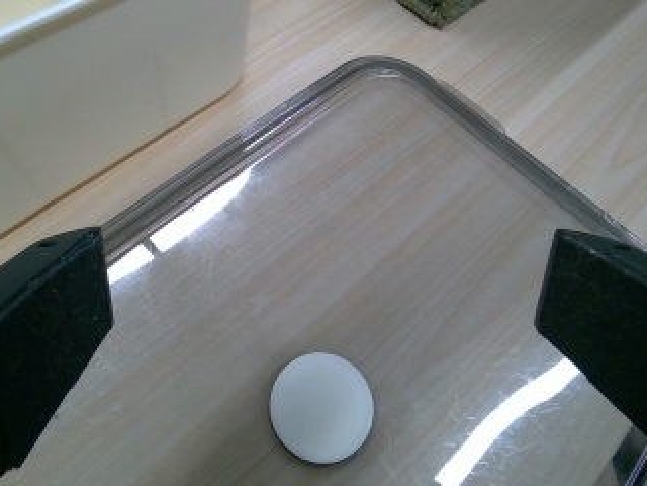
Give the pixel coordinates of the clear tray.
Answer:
(431, 100)

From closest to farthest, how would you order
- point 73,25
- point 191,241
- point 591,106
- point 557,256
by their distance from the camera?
point 557,256 → point 73,25 → point 191,241 → point 591,106

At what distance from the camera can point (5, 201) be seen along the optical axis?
0.467 ft

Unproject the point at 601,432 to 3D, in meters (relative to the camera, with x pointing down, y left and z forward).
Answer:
(0.068, -0.099, 0.163)

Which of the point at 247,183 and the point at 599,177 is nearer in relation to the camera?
the point at 247,183

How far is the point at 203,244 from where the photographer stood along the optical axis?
0.17 meters

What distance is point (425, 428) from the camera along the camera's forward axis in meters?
0.15

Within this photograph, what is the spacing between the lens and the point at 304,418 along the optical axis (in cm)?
14.4

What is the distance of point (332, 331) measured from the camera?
0.16 m

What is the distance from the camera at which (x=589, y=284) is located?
82mm

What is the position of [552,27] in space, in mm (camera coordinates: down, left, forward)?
(-125, -133, 264)

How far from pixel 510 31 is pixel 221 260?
8.35 inches

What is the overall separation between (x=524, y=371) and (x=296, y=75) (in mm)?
164

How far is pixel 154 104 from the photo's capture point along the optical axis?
165 millimetres

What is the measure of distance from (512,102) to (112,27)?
191 millimetres

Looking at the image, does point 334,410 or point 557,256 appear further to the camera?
point 334,410

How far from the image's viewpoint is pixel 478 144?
0.701 ft

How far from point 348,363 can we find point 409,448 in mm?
34

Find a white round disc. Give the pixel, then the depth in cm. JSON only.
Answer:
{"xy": [322, 408], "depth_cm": 14.6}
